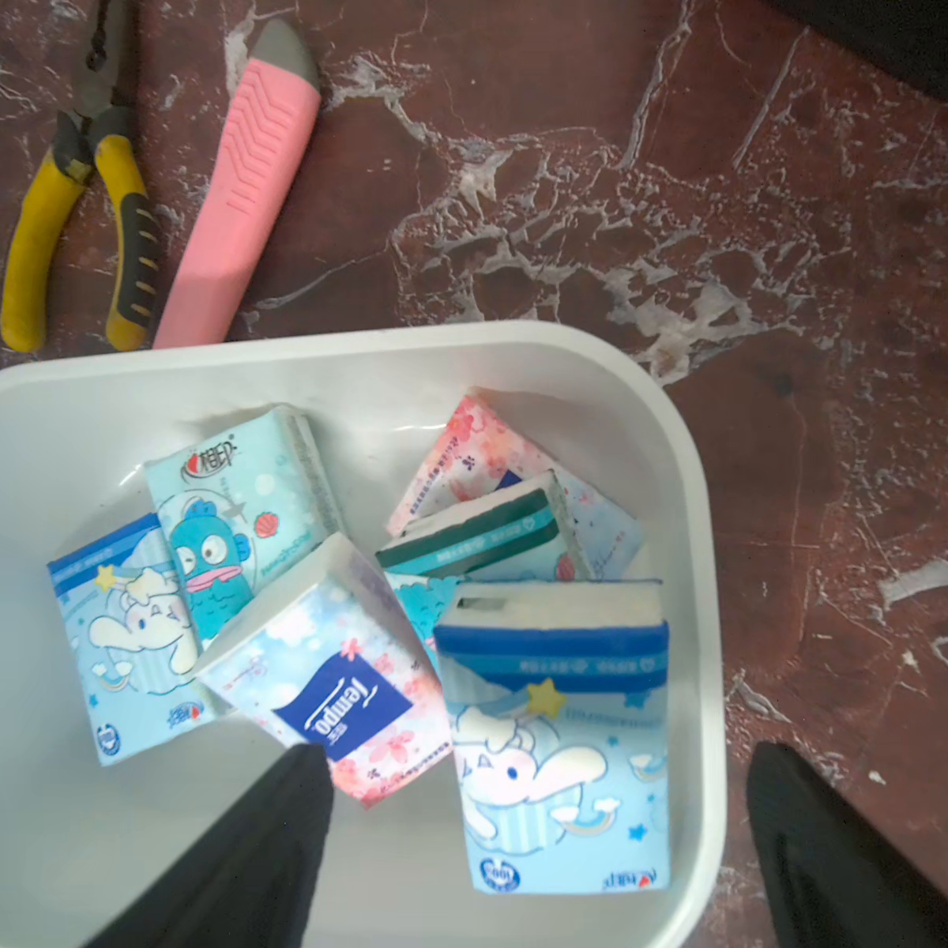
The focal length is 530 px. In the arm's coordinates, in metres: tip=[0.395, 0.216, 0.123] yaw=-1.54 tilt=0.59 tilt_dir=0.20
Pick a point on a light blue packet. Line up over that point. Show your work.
Light blue packet: at (554, 739)
Where the gripper would land: (551, 723)
Gap right in the picture ≈ 0.001 m
Gap up in the picture ≈ -0.004 m
Picture right, in the arm's axes = (cos(yaw), sin(yaw)) = (cos(-1.54), sin(-1.54)) = (0.031, -1.000)
Picture up, in the arm's axes = (-sin(yaw), cos(yaw)) = (1.000, 0.031)
Move = gap right × picture right + gap up × picture up = 0.001 × (0.031, -1.000) + (-0.004) × (1.000, 0.031) = (-0.004, -0.001) m
Target = tip + move = (0.395, 0.216) + (-0.004, -0.001) = (0.391, 0.215) m
Length of the move = √((-0.004)² + (-0.001)²) = 0.004 m
Lined up before the move (within 0.02 m)? 0.004 < 0.02, so yes
